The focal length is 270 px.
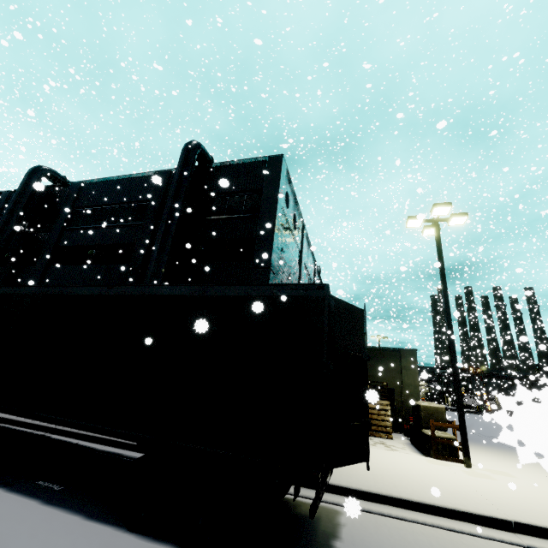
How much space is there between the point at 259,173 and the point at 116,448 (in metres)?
14.8

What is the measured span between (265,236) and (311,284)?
10.3m

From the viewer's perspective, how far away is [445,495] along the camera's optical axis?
6.40m

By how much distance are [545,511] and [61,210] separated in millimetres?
28065

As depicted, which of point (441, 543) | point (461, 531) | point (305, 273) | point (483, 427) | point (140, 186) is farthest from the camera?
point (483, 427)

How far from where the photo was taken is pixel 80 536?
3943 mm

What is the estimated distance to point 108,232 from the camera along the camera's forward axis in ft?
60.7

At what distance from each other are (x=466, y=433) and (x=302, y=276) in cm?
1489

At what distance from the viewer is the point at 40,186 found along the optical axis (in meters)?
4.35

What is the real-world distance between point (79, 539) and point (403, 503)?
6016mm

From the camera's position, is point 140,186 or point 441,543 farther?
point 140,186

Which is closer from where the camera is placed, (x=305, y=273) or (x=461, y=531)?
(x=461, y=531)

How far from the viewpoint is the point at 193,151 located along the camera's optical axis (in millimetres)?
16844

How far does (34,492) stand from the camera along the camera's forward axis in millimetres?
5066

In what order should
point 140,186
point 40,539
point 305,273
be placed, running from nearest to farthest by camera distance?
1. point 40,539
2. point 140,186
3. point 305,273

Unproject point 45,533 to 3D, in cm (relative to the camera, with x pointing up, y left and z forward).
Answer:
(-370, 325, 391)

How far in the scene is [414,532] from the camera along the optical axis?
5094 mm

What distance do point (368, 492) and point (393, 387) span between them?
43.0 feet

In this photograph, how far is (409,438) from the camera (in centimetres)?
1510

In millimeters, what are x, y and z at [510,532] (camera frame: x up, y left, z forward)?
(-5027, -4611, 5336)

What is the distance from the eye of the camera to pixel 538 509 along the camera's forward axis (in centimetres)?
611

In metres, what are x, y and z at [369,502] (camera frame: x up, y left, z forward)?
(-5.02, -2.10, 6.03)
